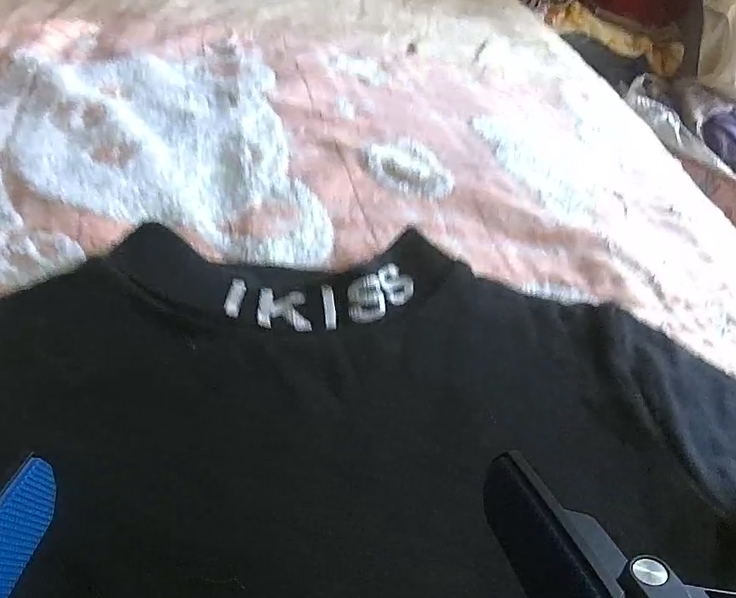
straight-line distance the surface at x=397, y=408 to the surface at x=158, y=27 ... 43.3 centimeters
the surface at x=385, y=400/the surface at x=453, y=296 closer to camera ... The surface at x=385, y=400
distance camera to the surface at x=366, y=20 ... 58.0 centimeters
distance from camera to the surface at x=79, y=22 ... 40.2 centimeters
